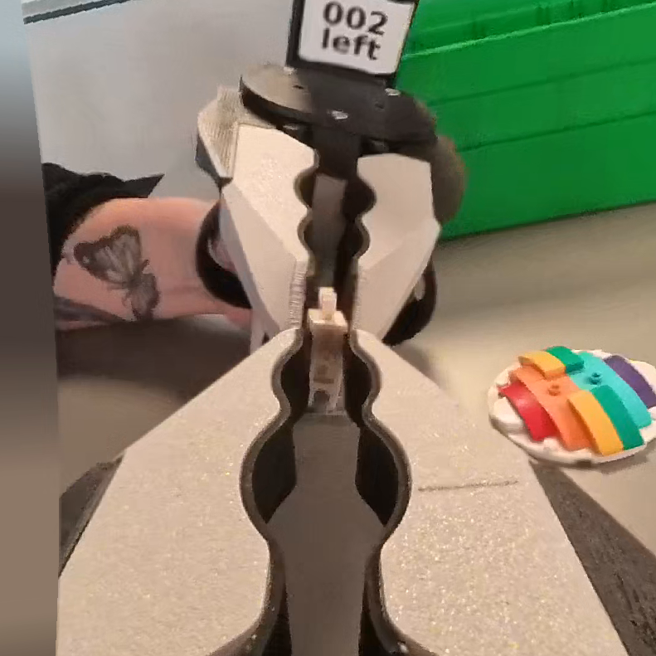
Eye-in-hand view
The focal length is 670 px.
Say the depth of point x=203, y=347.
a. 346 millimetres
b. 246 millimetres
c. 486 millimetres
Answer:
a.
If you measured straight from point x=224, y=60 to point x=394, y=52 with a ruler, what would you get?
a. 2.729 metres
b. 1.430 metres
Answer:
a.
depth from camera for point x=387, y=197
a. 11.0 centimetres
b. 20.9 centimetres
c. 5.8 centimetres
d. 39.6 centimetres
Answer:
b.
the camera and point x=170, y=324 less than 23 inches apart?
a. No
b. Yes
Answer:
b.
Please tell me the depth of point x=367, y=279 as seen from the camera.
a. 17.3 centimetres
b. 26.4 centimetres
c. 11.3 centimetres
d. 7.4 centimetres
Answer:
a.
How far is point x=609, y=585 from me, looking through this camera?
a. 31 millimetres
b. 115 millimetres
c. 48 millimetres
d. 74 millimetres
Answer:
d.
